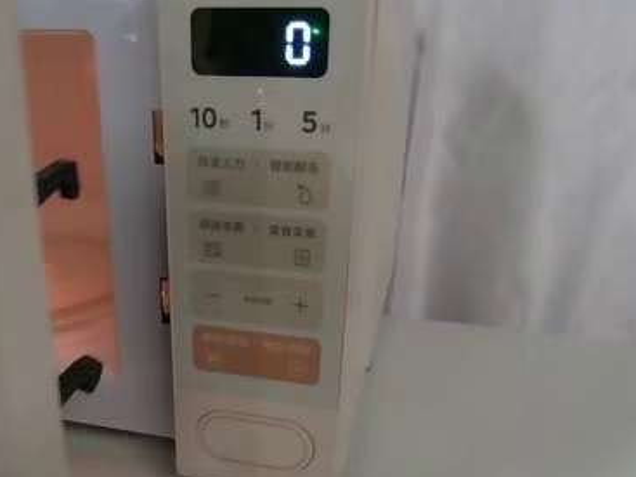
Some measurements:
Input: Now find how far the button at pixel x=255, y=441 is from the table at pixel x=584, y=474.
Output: 7 in.
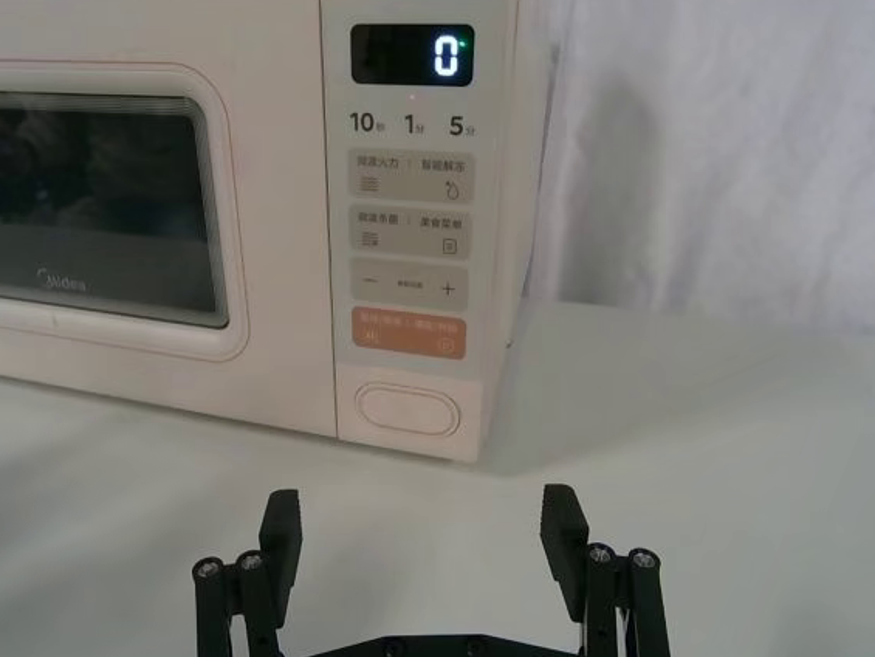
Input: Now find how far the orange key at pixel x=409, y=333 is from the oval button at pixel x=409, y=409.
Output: 2 in.
